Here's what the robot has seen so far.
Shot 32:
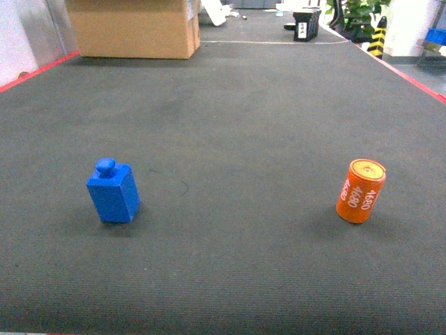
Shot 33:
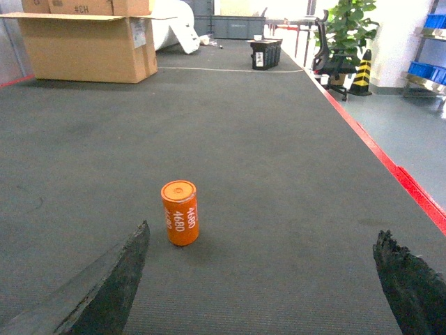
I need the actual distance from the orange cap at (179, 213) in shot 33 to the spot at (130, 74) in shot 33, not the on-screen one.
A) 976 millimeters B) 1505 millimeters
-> A
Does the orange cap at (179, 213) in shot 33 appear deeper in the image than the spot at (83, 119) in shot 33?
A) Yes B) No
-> B
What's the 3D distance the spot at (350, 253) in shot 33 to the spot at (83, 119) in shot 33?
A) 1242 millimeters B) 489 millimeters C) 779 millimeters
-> C
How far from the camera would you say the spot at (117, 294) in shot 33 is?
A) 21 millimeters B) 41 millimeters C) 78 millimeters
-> C
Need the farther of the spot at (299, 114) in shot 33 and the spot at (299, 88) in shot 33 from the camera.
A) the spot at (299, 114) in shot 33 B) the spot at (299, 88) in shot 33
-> B
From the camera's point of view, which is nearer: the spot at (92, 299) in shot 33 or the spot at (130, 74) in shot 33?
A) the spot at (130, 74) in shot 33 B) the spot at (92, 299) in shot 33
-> B
